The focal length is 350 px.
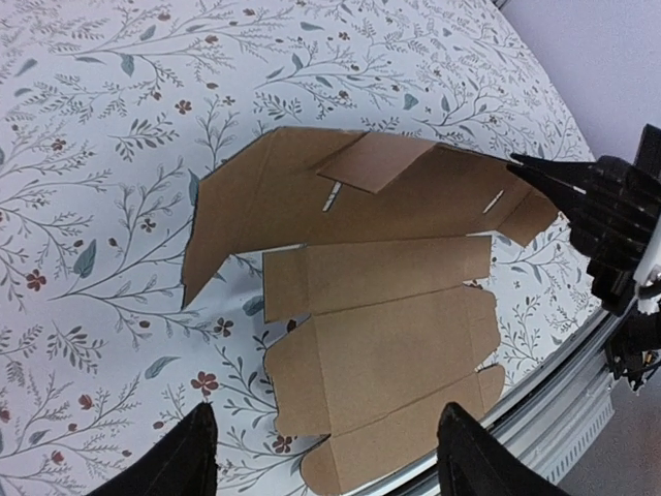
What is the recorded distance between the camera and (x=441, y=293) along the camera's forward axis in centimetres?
31.1

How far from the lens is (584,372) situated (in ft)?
1.235

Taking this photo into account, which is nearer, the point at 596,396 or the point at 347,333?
the point at 347,333

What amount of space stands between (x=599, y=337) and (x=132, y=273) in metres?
0.597

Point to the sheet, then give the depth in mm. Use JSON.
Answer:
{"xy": [381, 332], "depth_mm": 268}

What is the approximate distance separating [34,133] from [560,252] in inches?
25.35

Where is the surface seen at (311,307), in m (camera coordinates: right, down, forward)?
(-0.011, 0.045, 0.242)

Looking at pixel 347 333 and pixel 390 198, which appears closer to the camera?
pixel 390 198

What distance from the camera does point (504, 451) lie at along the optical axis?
0.213ft

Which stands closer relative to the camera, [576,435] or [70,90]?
[70,90]

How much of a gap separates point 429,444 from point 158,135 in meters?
0.368

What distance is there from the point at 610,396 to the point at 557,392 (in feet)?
0.512

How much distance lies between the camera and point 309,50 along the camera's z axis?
1.243ft

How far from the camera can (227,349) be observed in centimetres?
25.6

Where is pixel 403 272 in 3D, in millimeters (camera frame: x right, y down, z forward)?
(63, 25, 288)

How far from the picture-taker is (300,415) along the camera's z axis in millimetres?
228

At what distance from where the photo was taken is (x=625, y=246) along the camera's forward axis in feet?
0.434

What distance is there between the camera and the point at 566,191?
15.9cm
